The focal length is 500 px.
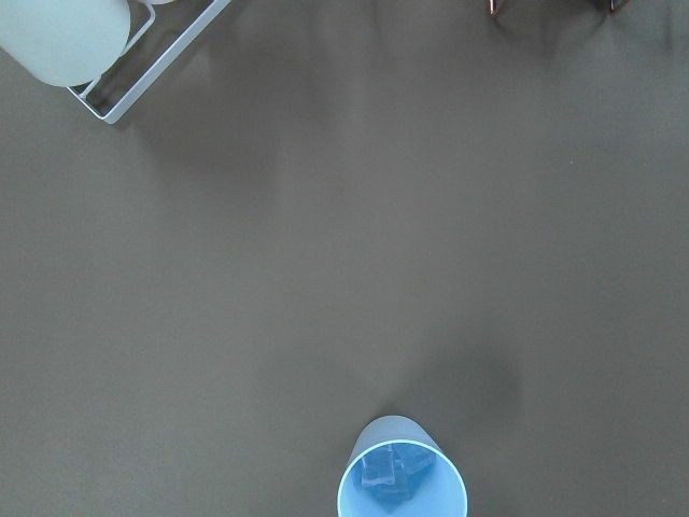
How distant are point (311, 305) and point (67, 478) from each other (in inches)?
9.15

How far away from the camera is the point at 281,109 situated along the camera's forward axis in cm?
38.3

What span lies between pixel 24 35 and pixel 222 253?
18.2cm

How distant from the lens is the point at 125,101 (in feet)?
1.245

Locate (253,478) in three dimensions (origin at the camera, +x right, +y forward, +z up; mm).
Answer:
(-70, 382, -166)

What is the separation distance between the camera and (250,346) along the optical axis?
0.383 metres

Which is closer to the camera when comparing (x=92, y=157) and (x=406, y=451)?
(x=406, y=451)

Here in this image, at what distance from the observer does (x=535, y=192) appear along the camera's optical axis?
0.377 meters

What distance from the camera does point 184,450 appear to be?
1.258ft

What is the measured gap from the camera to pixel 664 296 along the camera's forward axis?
373 mm

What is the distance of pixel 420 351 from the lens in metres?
0.379

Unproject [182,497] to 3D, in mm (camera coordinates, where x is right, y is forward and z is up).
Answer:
(-125, 383, -181)

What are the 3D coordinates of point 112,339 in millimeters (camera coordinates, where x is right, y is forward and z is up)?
(-179, 386, -60)

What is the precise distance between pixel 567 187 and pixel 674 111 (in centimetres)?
9.8

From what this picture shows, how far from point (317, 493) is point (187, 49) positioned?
0.355m

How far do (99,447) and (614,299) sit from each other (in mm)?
407

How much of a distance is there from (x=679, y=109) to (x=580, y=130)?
76 mm

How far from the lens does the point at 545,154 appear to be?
0.377 m

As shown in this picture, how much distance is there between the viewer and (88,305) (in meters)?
0.386
